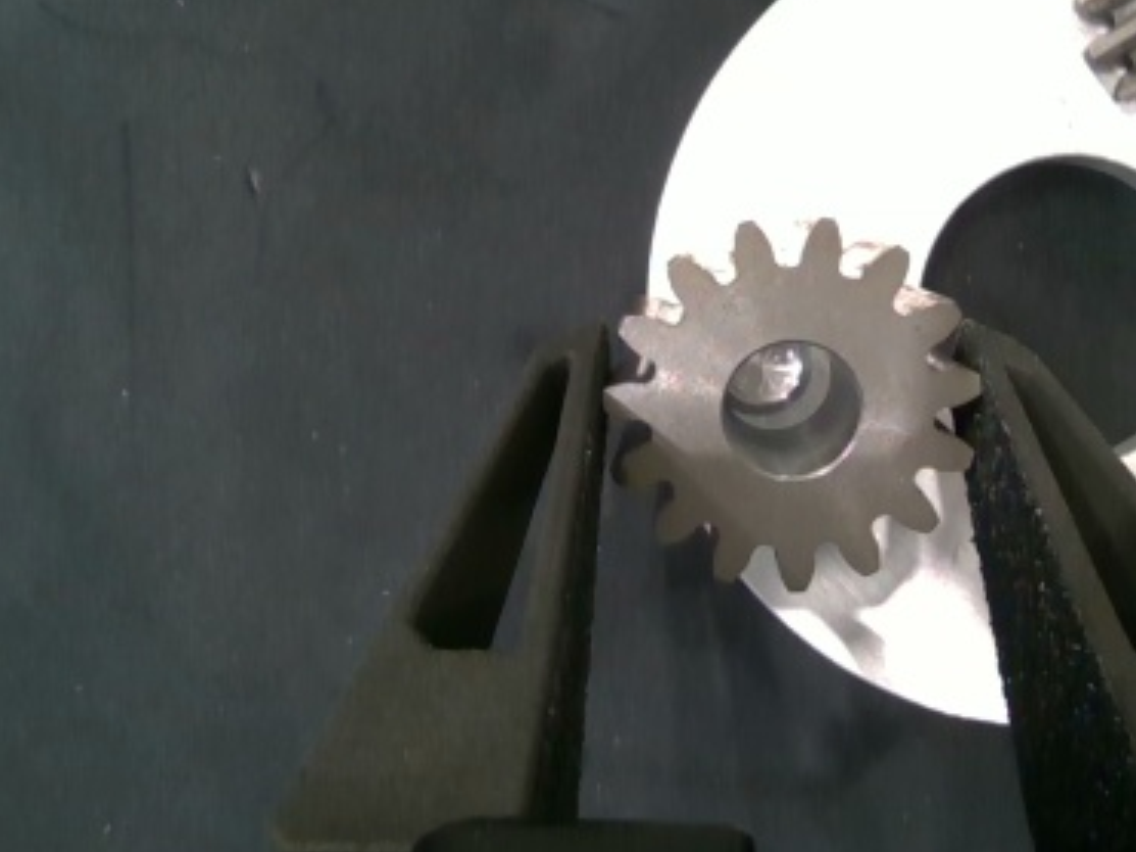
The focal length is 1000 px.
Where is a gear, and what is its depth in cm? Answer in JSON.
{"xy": [800, 387], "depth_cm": 12.3}
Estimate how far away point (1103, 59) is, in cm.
15.6
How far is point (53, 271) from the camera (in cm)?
16.4
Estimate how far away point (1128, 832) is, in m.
0.071
